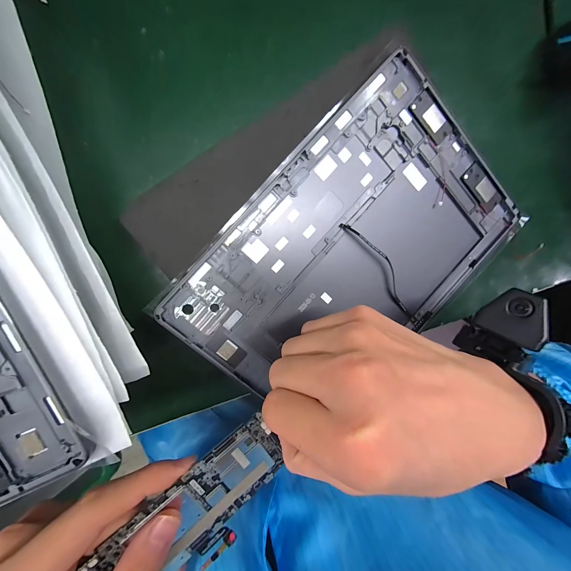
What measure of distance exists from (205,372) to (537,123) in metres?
0.384

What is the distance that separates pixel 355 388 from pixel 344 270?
11.4cm

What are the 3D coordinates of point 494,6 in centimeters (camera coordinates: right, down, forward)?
(17.3, -23.1, 21.2)

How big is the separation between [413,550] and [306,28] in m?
0.368

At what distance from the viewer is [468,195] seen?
21.0 centimetres

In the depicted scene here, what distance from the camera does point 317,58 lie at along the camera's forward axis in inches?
7.86

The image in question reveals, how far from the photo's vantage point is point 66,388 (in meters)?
0.116

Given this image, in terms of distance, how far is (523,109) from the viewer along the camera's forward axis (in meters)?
0.240

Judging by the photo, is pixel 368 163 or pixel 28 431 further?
pixel 368 163

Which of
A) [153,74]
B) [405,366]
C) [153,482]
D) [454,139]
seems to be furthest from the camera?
[454,139]

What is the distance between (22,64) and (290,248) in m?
0.200

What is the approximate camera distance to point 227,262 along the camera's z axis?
0.591ft

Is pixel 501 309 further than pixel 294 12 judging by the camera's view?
No

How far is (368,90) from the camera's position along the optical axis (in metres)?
0.184

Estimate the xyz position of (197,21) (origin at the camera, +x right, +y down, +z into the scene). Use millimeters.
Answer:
(-64, -192, 187)

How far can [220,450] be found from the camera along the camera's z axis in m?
0.154

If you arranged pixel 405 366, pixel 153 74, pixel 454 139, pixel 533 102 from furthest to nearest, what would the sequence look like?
pixel 533 102, pixel 454 139, pixel 153 74, pixel 405 366

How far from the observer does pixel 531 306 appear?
0.468 feet

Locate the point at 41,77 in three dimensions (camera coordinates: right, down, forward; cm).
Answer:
(-16.0, -13.6, 16.8)

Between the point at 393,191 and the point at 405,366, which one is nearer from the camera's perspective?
the point at 405,366

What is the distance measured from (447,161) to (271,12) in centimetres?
17.8

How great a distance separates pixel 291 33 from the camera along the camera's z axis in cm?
19.7

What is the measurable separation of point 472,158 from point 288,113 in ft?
0.497
